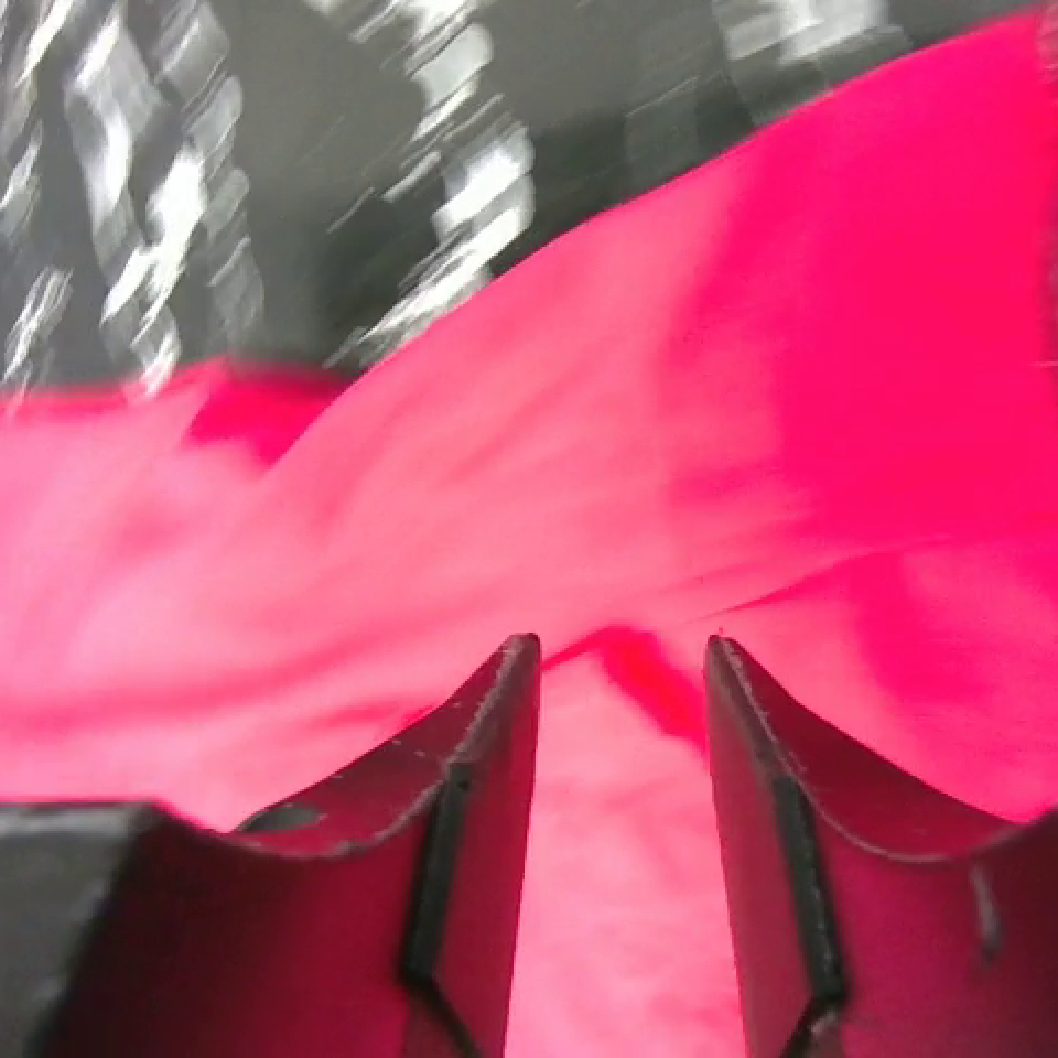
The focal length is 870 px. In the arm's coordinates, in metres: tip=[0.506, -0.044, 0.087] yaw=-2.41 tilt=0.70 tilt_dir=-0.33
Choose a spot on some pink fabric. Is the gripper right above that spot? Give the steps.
Pink fabric: at (761, 408)
Spot straight below the gripper: (715, 560)
Error right in the image ≈ 0.010 m
Error up in the image ≈ 0.035 m
Image right, in the arm's axes = (cos(yaw), sin(yaw)) = (cos(-2.41), sin(-2.41)) = (-0.744, -0.668)
Image up, in the arm's axes = (-sin(yaw), cos(yaw)) = (0.668, -0.744)
Move = error right × image right + error up × image up = 0.010 × (-0.744, -0.668) + 0.035 × (0.668, -0.744) = (0.016, -0.033) m
Goal = tip + move = (0.506, -0.044) + (0.016, -0.033) = (0.522, -0.077) m
Distance to move = √(0.016² + (-0.033)²) = 0.037 m
Lined up (within 0.02 m)? 0.037 ≥ 0.02, so no
